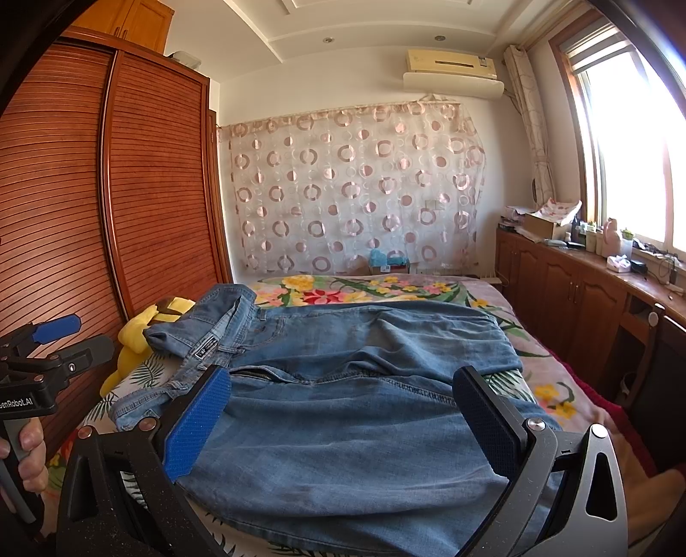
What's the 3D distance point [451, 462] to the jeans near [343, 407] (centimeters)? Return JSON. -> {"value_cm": 10.1}
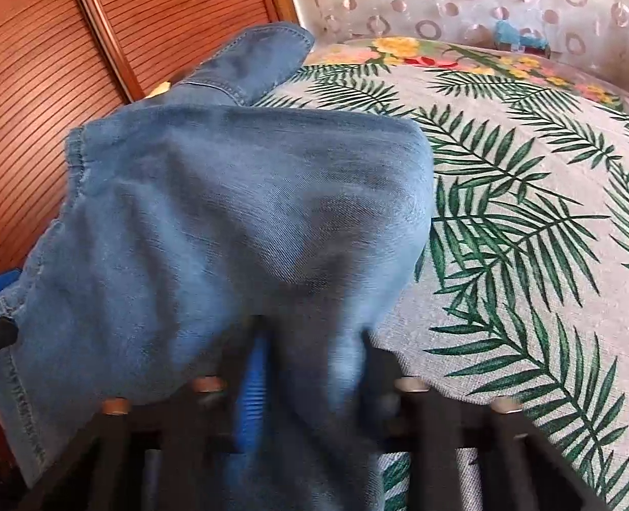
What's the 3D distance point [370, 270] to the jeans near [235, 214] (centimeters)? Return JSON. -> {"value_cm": 7.7}
